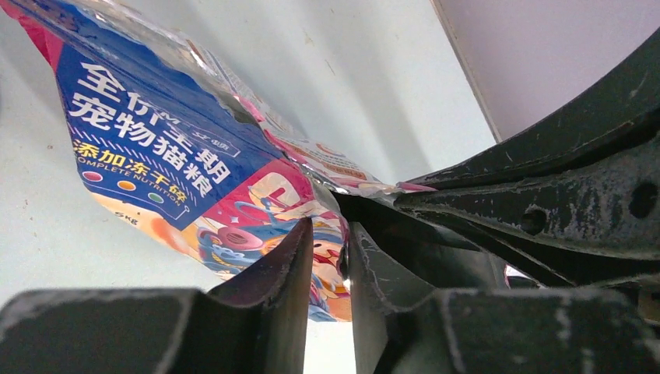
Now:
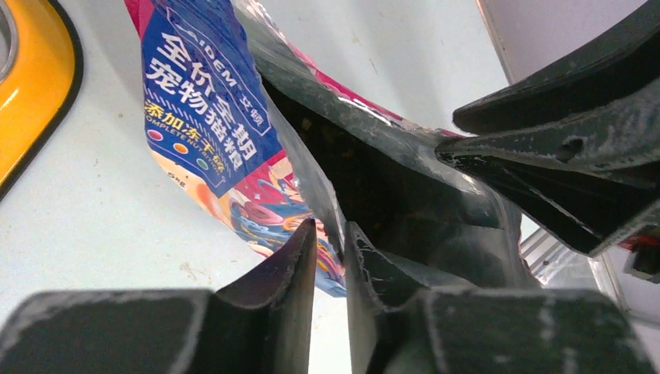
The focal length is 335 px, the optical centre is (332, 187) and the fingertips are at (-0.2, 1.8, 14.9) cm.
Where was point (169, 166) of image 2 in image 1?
[115, 205]
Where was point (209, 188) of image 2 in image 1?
[168, 222]
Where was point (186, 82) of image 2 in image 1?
[122, 115]
